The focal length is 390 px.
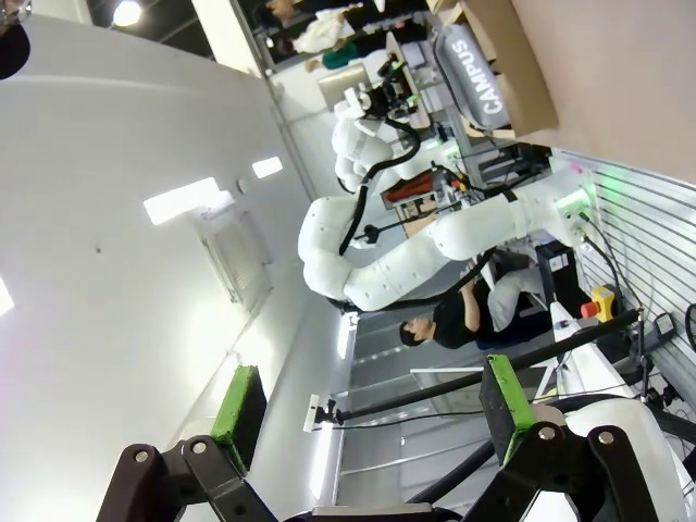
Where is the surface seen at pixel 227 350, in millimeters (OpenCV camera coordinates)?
(-798, 539, 2531)

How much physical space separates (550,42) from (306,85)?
5.39m

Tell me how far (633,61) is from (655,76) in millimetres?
35

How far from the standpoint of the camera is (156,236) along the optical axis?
7.290 feet

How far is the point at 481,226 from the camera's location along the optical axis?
2.818ft

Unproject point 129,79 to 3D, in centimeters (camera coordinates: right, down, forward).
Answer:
(-155.8, -135.9, 231.6)

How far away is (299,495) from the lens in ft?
8.70

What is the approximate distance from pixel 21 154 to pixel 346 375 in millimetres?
3843

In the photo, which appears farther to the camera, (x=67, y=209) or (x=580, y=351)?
(x=67, y=209)

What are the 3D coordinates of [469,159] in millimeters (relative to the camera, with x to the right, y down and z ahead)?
(734, -667, 2261)

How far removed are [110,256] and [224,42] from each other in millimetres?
3934

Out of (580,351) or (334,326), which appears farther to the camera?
(334,326)

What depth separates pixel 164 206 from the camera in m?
2.39

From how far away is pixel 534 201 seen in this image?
85.1cm

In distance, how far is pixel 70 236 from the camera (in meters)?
1.57

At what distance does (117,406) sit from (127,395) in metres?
0.09

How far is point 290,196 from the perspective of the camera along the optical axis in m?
4.74

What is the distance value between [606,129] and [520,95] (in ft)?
0.56

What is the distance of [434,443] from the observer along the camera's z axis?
11.866 ft

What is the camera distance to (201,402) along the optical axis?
2096 mm

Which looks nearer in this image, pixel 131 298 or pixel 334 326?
pixel 131 298

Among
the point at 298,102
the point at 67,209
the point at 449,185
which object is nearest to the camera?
the point at 67,209

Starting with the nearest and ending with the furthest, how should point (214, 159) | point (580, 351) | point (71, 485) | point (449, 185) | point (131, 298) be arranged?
point (580, 351), point (71, 485), point (131, 298), point (449, 185), point (214, 159)
